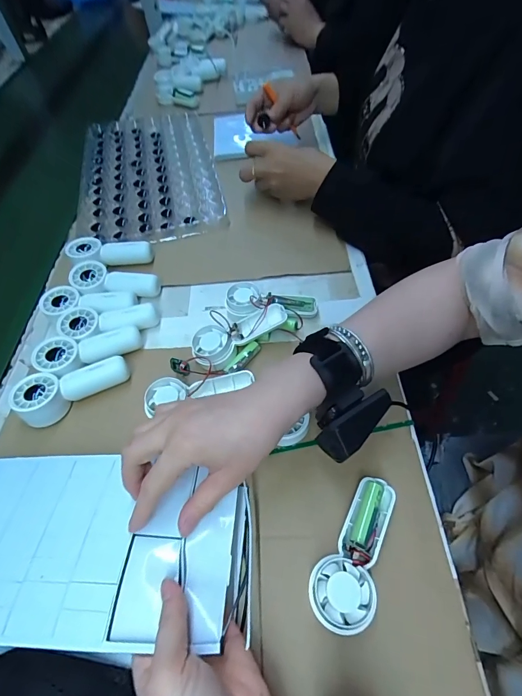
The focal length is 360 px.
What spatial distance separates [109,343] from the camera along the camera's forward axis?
40.3 cm

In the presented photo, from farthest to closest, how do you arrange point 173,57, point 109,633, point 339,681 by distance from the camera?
point 173,57
point 339,681
point 109,633

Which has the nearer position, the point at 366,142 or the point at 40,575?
the point at 40,575

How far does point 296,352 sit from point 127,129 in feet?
2.253

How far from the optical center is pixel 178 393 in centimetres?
35.8

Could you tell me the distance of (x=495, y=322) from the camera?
0.290 meters

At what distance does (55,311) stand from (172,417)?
0.877ft

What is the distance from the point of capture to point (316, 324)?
43.3 cm

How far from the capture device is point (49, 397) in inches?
14.01

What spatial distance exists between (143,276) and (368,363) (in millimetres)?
315

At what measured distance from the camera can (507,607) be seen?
0.315m

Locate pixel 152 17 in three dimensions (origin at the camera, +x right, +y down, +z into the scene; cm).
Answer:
(-30.9, -94.6, 102.7)

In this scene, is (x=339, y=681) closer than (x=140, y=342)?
Yes

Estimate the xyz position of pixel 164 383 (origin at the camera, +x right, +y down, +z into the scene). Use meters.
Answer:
(-0.099, 0.036, 0.365)

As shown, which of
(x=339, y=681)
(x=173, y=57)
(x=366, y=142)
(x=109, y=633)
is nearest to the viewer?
(x=109, y=633)

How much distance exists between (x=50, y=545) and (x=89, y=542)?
32 millimetres

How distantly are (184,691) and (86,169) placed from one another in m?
0.736

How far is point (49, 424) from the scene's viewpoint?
365 mm

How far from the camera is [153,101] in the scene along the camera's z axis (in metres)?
0.798

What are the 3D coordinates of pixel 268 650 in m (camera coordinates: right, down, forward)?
(0.005, 0.225, 0.266)

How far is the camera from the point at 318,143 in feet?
2.303

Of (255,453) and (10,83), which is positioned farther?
(10,83)
